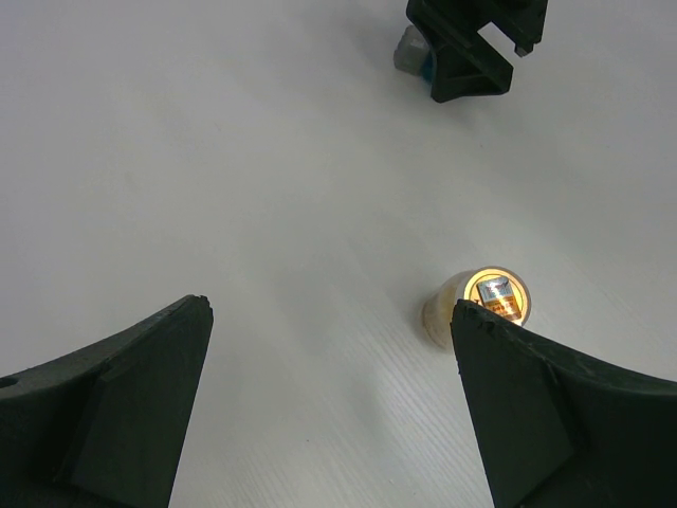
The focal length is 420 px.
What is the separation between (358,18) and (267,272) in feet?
0.87

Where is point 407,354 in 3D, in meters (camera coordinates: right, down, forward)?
(0.051, 0.073, 0.311)

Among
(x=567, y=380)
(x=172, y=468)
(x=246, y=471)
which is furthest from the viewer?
(x=246, y=471)

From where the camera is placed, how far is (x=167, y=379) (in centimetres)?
11.1

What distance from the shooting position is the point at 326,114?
14.54 inches

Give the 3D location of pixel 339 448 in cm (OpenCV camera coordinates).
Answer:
(0.0, 13.6, 29.2)

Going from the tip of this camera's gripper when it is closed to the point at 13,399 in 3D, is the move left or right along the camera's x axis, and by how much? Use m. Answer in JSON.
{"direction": "left", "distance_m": 0.043}

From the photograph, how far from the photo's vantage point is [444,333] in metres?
0.28

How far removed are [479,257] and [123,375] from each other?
293mm

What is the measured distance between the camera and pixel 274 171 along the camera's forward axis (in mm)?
353

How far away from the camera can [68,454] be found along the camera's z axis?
2.74 inches

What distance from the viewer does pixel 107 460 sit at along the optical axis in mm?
82

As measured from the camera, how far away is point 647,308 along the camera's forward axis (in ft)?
1.06

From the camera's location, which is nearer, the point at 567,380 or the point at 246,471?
the point at 567,380

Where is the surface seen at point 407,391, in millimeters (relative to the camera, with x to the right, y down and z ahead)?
(50, 99, 304)

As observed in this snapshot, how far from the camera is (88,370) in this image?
8.1cm

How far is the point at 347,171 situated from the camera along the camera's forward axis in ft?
1.16

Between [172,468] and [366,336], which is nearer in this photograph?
[172,468]

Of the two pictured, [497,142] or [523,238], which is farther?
[497,142]

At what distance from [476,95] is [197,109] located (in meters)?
0.24

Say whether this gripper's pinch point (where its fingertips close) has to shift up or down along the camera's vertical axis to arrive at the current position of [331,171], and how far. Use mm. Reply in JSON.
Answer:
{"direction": "up", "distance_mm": 90}

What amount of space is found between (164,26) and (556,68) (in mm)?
376

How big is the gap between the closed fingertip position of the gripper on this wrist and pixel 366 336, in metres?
0.17

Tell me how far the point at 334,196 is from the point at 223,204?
9.2cm

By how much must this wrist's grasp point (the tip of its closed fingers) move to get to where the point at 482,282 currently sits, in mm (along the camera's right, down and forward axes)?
(83, -4, 82)

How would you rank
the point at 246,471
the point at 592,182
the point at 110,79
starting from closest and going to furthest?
1. the point at 246,471
2. the point at 592,182
3. the point at 110,79

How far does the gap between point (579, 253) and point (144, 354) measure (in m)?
0.34
